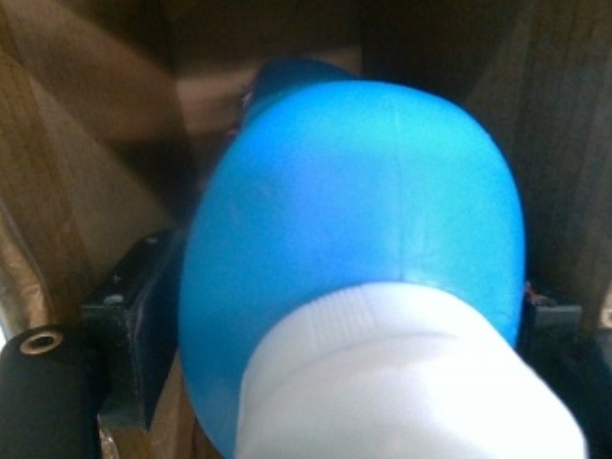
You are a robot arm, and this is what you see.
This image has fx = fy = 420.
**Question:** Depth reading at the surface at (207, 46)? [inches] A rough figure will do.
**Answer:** It's roughly 8 in from the lens.

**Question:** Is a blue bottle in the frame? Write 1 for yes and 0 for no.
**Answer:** 1

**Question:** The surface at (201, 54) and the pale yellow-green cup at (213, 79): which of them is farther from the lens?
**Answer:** The camera can't see the pale yellow-green cup from here.

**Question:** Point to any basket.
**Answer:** I'd need a view that shows the basket, and this one doesn't.

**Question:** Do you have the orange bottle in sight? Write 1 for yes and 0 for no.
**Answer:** 0

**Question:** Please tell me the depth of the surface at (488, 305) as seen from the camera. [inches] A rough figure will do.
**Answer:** I'd say 3 in.

